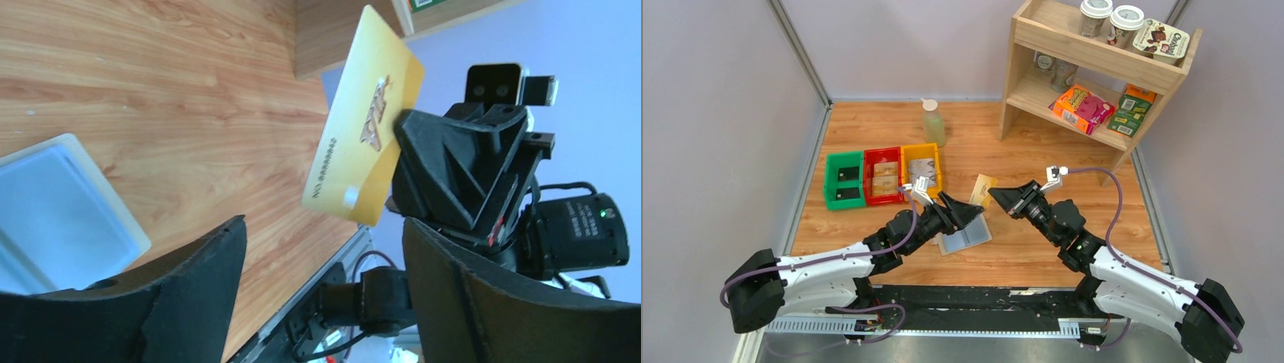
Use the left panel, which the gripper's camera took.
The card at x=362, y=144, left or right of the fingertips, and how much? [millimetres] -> 17 mm to the right.
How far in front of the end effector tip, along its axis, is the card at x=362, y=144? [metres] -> 0.022 m.
